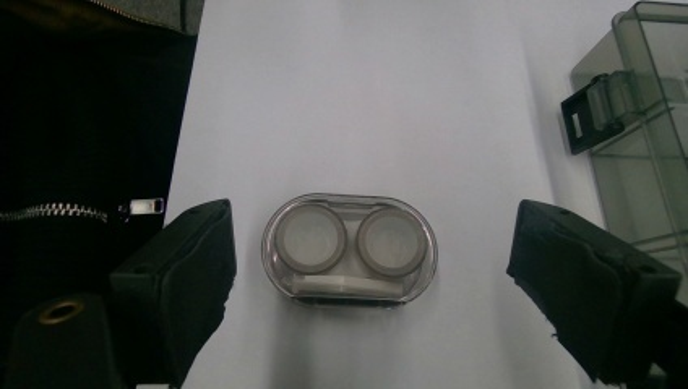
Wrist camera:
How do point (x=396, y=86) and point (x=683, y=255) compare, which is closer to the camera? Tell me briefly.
It's point (x=683, y=255).

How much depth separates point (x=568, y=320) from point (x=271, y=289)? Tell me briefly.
Something like 63 mm.

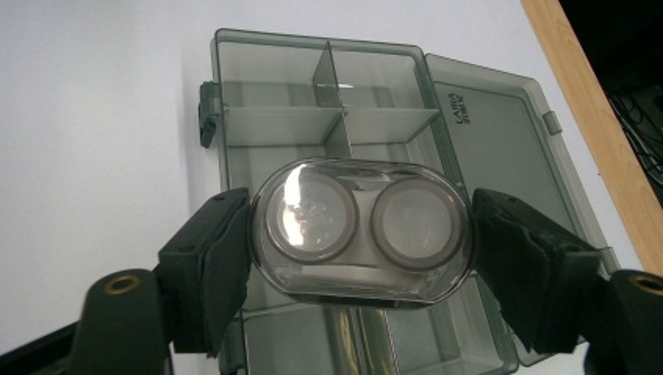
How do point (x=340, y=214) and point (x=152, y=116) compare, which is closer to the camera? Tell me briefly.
It's point (x=340, y=214).

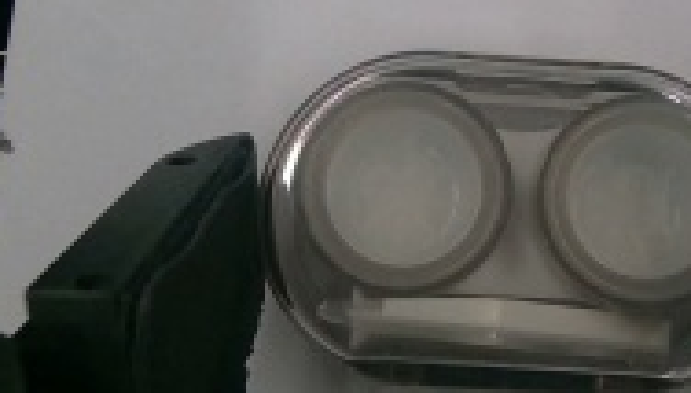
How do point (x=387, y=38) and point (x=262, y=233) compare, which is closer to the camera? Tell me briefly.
It's point (x=262, y=233).

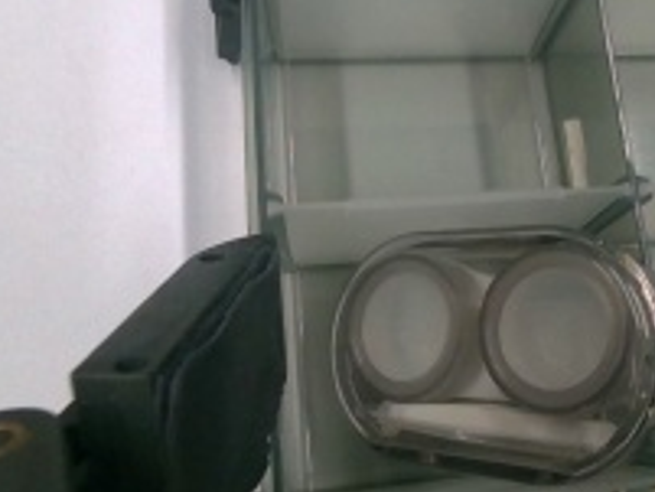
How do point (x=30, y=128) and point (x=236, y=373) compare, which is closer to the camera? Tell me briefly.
It's point (x=236, y=373).

